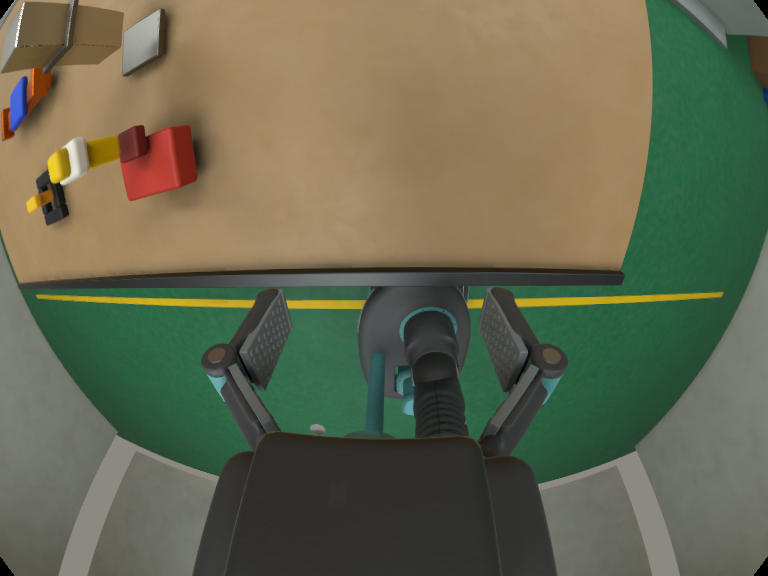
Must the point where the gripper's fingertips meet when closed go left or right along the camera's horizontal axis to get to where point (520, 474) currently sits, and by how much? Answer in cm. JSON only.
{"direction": "right", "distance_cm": 2.7}

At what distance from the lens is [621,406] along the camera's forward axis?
1.945 meters

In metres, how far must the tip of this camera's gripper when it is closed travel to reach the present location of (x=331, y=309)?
1.239

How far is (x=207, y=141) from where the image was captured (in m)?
0.257

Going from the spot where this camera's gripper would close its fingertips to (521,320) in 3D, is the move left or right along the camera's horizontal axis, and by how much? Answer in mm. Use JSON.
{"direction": "right", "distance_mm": 56}

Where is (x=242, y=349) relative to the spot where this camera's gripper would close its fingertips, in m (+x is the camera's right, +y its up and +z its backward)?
(-0.053, -0.013, 0.041)

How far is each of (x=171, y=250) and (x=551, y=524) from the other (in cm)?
513.9

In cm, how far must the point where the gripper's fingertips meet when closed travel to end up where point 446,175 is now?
20.7

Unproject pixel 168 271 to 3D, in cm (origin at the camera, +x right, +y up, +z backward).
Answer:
(-33.7, 2.6, -35.2)

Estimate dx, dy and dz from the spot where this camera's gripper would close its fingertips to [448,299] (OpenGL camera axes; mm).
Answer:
(182, -23, -649)

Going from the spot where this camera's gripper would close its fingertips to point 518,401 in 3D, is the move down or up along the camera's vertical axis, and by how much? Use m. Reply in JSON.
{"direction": "down", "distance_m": 0.025}

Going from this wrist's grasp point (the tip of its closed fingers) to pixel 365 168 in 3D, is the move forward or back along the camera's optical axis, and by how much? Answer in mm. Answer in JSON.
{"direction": "forward", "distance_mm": 145}

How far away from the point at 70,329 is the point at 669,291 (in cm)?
535.2

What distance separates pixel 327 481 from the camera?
0.092ft

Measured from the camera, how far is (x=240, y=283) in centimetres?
34.2

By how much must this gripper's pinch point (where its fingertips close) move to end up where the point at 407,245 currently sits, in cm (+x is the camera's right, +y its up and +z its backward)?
(2.7, 6.0, -19.1)

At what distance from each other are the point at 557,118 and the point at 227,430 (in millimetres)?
2955

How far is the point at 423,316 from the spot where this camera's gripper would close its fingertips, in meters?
0.658

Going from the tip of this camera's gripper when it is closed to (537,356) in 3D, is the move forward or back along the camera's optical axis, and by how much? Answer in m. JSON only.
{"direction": "back", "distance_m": 0.048}

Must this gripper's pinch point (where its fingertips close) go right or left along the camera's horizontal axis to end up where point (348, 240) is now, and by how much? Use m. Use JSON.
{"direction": "left", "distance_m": 0.042}
